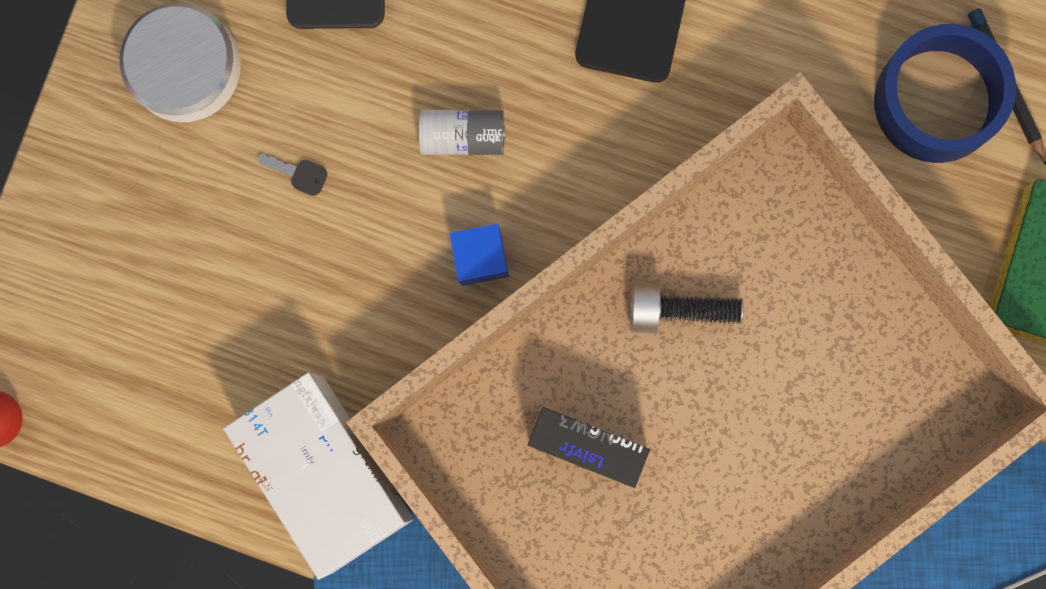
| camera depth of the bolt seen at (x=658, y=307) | 1.20 metres |
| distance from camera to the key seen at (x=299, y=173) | 1.26 metres |
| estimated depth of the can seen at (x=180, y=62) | 1.24 metres |
